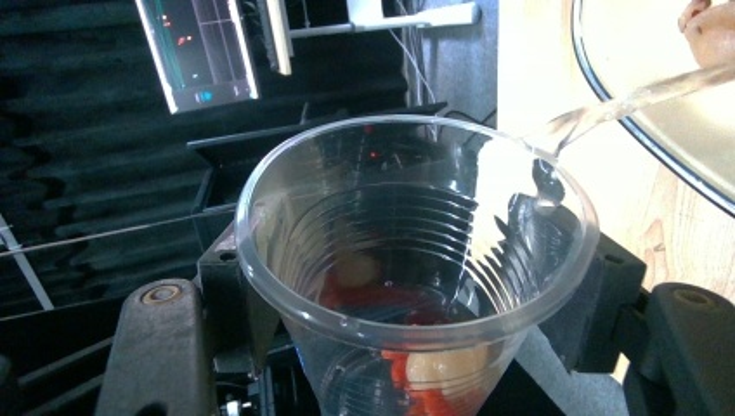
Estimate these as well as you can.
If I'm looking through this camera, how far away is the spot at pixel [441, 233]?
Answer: 134 mm
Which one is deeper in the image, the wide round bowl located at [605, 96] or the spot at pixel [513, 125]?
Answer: the spot at pixel [513, 125]
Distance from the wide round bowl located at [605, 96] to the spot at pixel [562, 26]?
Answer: 211 mm
